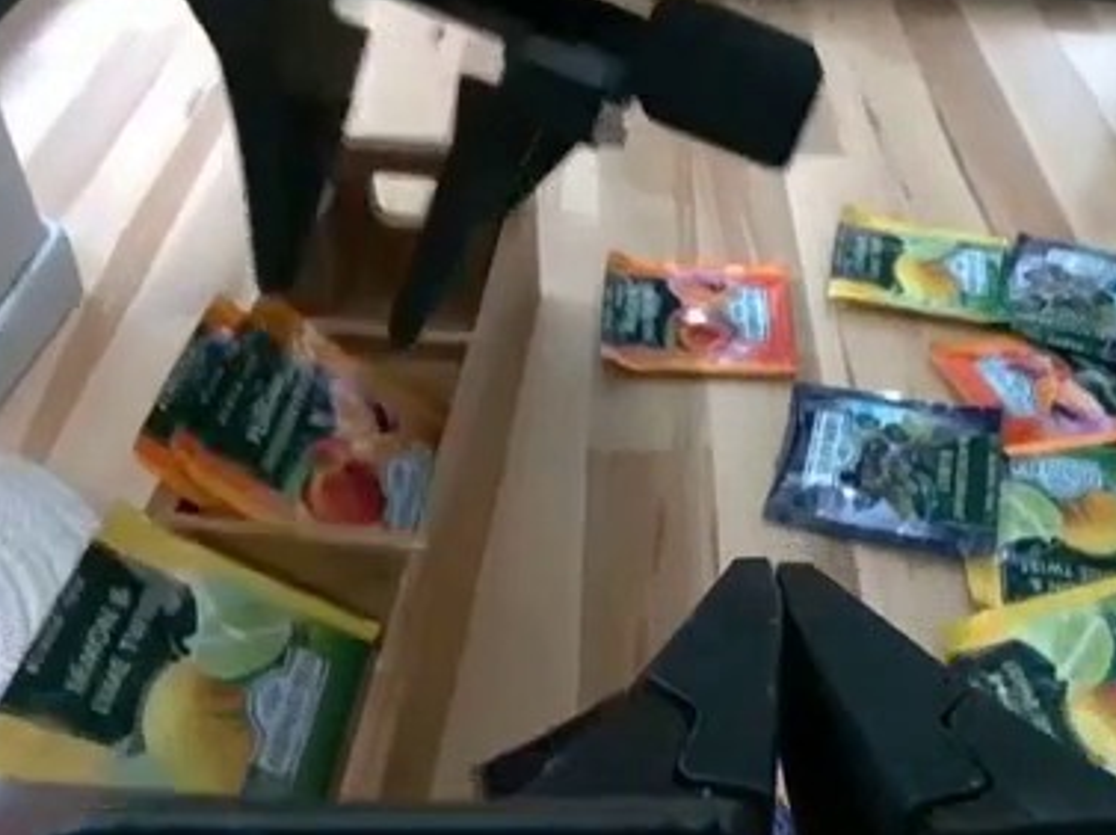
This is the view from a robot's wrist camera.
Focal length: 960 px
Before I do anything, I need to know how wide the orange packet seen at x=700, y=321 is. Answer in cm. My estimate is 7.4 centimetres.
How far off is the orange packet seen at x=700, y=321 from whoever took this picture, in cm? I'd estimate 38.2 centimetres.
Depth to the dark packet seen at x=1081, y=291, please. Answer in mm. About 406 millimetres from the camera.
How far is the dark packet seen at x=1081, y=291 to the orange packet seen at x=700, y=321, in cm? Just about 16.5 centimetres.
